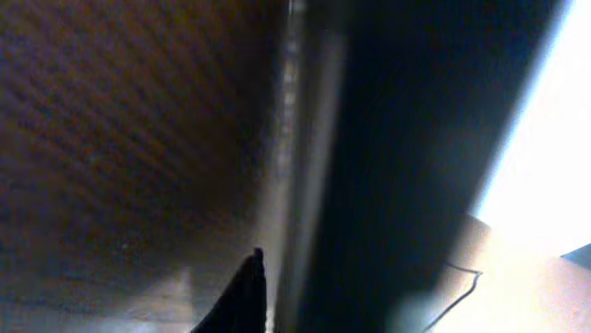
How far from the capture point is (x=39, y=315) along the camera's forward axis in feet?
0.194

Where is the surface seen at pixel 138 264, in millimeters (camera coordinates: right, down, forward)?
(-41, 25, 76)

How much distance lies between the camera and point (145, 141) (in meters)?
0.064

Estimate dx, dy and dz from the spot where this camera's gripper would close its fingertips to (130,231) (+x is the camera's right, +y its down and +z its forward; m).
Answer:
(-0.038, -0.018, -0.025)

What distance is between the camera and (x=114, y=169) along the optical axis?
0.200ft

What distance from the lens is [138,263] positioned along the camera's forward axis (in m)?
0.076

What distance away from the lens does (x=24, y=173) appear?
4.8cm

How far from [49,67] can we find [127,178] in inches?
1.05

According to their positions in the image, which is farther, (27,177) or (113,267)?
(113,267)

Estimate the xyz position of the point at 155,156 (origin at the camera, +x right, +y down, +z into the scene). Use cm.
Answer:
(-3.3, -0.2, 6.9)

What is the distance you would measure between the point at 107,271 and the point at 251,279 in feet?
0.109

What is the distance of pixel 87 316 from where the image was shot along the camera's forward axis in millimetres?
69

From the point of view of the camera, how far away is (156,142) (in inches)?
2.65

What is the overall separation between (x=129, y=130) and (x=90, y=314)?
0.146 ft

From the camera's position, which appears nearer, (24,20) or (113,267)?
(24,20)

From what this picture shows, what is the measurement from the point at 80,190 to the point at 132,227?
0.017 metres

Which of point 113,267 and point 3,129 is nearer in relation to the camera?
point 3,129

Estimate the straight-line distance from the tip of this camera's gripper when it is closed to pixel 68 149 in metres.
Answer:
0.069

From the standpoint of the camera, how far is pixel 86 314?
68mm

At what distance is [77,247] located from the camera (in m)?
0.060

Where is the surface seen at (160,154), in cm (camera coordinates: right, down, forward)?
(-3.2, -0.3, 6.9)
